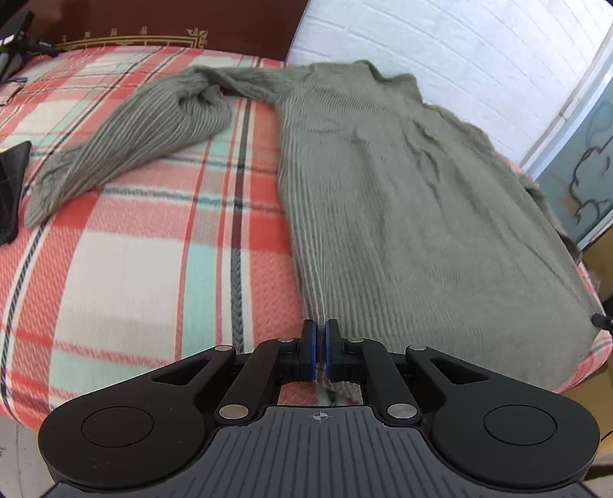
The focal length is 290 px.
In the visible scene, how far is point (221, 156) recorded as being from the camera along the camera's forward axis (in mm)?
237

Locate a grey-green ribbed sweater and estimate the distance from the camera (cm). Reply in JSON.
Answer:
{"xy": [402, 184], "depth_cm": 29.5}

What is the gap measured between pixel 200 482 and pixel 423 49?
723mm

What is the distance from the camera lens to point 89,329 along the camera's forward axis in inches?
4.65

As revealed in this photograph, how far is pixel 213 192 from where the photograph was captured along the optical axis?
207 millimetres

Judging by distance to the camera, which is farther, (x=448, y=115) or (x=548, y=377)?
(x=448, y=115)

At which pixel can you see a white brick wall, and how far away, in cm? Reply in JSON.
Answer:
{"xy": [459, 50], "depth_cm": 47.3}

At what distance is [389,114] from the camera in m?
0.419

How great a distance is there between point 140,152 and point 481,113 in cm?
79.6

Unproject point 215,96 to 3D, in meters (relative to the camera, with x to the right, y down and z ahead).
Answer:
(-0.119, -0.187, 0.276)

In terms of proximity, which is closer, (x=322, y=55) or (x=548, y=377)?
(x=548, y=377)

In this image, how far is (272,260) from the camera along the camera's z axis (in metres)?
0.190

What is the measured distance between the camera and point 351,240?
0.706ft

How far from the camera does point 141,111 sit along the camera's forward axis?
0.543 ft

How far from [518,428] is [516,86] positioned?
33.97 inches

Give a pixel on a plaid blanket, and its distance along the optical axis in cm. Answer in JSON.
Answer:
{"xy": [134, 268], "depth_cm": 14.9}

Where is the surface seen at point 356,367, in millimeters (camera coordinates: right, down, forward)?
(14, 39, 95)

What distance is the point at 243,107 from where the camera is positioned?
1.005 ft

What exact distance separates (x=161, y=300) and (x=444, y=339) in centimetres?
19.1

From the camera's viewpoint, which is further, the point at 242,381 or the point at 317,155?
the point at 317,155

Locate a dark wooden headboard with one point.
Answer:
(172, 23)
